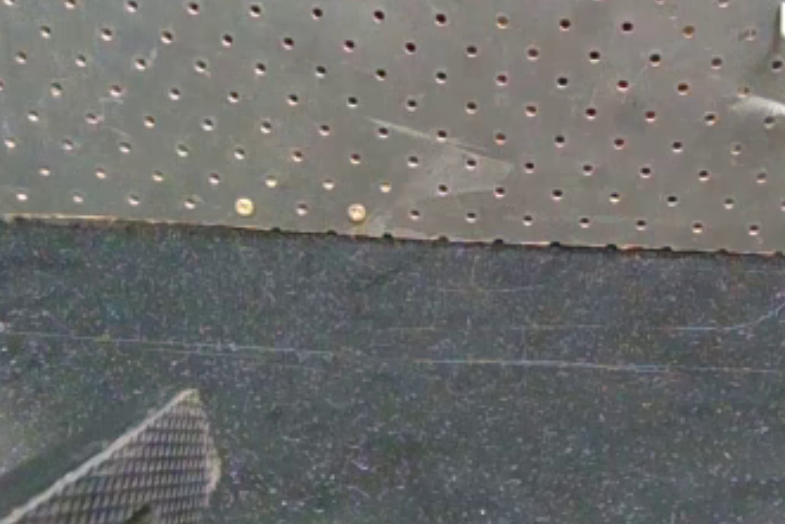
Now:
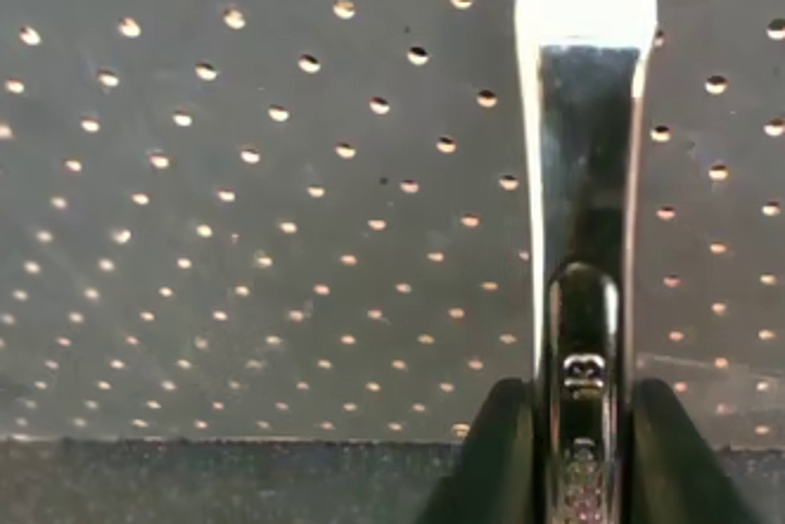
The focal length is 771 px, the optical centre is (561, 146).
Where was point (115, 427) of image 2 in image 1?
out of view
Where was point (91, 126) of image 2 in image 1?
out of view
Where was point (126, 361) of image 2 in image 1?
out of view
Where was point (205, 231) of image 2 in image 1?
out of view
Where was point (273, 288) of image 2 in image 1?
[132, 34]
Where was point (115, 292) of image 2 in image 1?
[6, 30]
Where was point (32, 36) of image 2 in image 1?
out of view
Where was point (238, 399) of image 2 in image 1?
[67, 164]
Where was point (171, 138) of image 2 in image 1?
out of view
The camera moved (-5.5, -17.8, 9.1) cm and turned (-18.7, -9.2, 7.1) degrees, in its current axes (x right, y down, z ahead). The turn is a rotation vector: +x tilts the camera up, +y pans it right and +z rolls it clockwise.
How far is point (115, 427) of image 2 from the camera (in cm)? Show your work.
Match in image 1: out of view, so can't triangulate
Estimated depth ~ 30.2 cm
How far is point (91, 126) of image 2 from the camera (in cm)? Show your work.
Match in image 1: out of view, so can't triangulate
Estimated depth ~ 19.5 cm
